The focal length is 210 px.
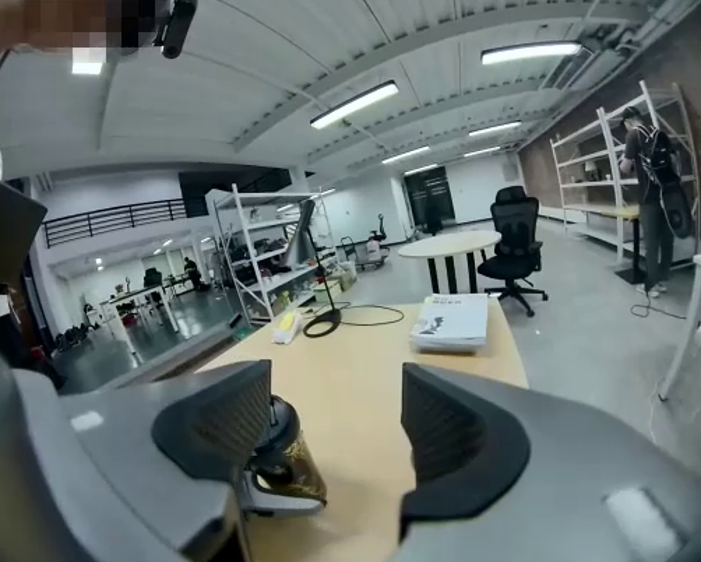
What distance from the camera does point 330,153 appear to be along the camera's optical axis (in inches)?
145.58

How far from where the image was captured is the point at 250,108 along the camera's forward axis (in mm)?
1875

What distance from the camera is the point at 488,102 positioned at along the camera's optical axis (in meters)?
2.50

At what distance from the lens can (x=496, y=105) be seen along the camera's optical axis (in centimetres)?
273.9

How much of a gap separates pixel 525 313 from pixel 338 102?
3.21m

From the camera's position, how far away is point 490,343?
1.568 feet

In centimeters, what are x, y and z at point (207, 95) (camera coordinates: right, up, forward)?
(-141.8, 183.8, 139.1)

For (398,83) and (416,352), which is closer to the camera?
(416,352)

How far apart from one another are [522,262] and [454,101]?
2802mm

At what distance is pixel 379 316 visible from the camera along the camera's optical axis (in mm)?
814

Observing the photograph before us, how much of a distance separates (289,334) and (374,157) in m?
4.93

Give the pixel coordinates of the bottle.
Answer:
[281, 456]

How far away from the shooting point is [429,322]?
564 millimetres

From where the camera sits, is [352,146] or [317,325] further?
[352,146]

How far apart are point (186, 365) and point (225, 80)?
2.95 metres

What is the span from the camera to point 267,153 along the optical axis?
3.12m

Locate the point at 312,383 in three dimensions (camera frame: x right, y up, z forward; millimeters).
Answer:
(-98, -271, 526)

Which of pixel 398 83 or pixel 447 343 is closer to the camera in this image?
pixel 447 343
